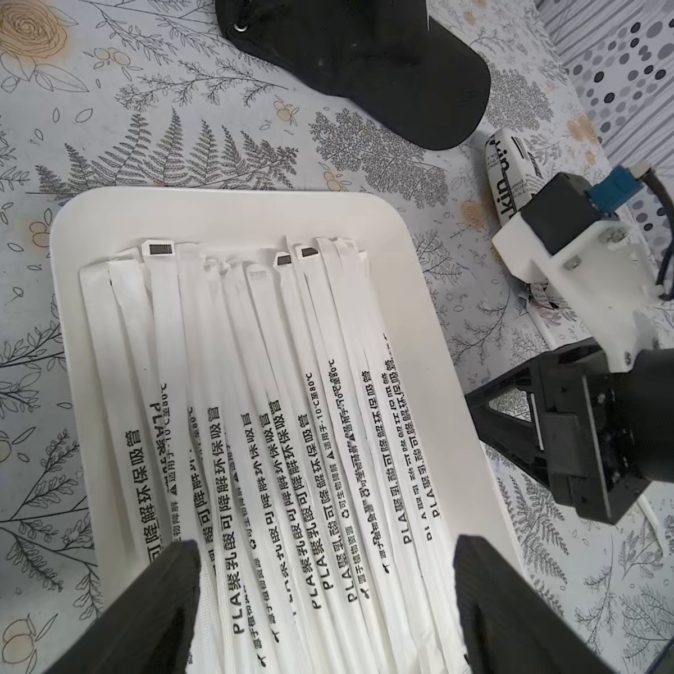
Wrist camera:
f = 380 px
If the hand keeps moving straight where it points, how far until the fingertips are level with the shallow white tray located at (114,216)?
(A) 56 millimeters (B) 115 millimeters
B

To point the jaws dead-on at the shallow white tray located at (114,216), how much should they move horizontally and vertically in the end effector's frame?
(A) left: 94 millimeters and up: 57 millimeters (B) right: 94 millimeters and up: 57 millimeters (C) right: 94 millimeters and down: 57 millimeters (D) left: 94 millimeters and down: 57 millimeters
A

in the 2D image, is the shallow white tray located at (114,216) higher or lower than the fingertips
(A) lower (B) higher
B

